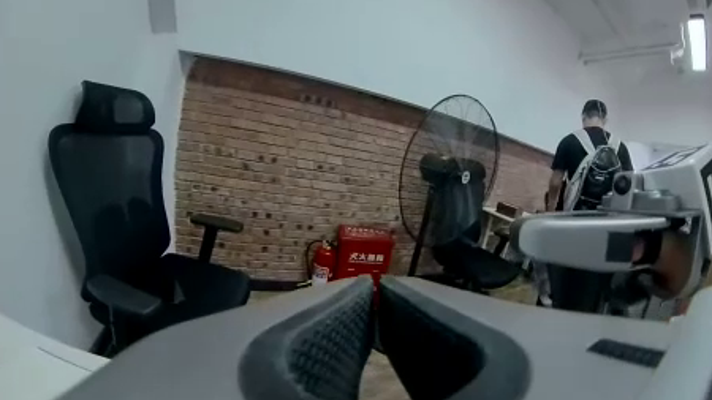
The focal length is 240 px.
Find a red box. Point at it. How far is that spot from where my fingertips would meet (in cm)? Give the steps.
Where the fingertips would meet: at (386, 275), depth ~ 11.0 cm
Red box: at (366, 255), depth ~ 143.3 cm
Ahead = object depth - fingertip depth = 143.3 - 11.0 = 132.3 cm
Right of the fingertips ~ -3.0 cm
Down from the fingertips ~ 50.5 cm
Distance = sqrt(ahead**2 + right**2 + down**2) = sqrt(132.3**2 + (-3.0)**2 + 50.5**2) = 141.6 cm
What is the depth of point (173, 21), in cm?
82.9
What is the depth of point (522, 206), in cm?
223.4
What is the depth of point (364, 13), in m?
1.288
